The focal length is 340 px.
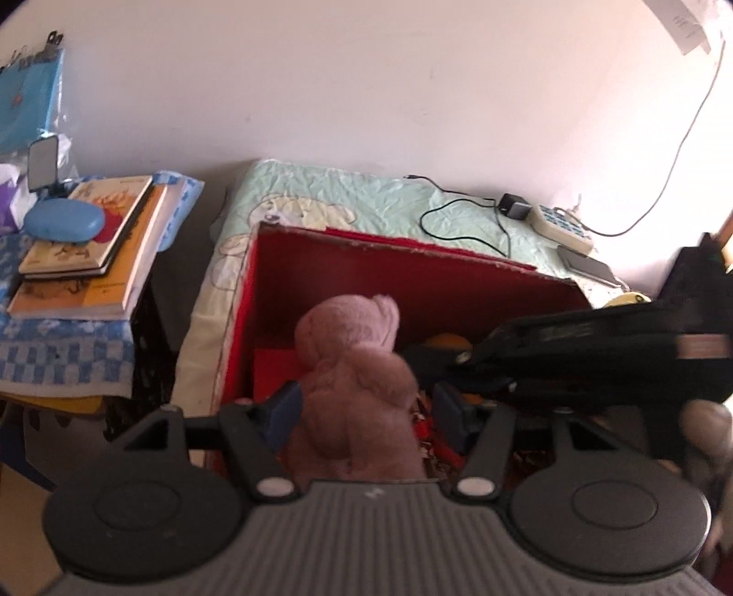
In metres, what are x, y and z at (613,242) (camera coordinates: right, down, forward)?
(0.714, -0.187, 0.846)

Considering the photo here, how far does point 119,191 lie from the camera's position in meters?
0.385

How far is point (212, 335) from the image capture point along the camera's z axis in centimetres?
30.0

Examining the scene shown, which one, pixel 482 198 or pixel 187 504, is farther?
pixel 482 198

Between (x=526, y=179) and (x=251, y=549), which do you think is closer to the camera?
(x=251, y=549)

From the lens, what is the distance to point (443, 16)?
1.412ft

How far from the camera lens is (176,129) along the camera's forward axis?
1.695 feet

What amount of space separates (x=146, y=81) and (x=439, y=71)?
0.556 metres

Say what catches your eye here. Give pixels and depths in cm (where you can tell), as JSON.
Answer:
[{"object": "pale green quilt", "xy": [367, 202], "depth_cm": 56.0}, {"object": "phone", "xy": [589, 266], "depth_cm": 63.4}, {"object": "power strip", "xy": [557, 225], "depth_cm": 66.7}, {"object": "blue case", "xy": [64, 220]}]

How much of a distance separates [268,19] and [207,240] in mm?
495

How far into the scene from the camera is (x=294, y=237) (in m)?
0.228

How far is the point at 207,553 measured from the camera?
0.126 feet

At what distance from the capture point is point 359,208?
0.542 m

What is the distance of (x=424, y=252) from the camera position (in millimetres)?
259

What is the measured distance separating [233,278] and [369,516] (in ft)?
1.169

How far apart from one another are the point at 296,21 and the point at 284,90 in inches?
5.33

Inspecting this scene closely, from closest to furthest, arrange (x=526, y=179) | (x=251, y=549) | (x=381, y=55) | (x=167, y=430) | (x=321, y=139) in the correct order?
1. (x=251, y=549)
2. (x=167, y=430)
3. (x=381, y=55)
4. (x=321, y=139)
5. (x=526, y=179)

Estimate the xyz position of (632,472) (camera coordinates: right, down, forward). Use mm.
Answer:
(57, 38, 54)
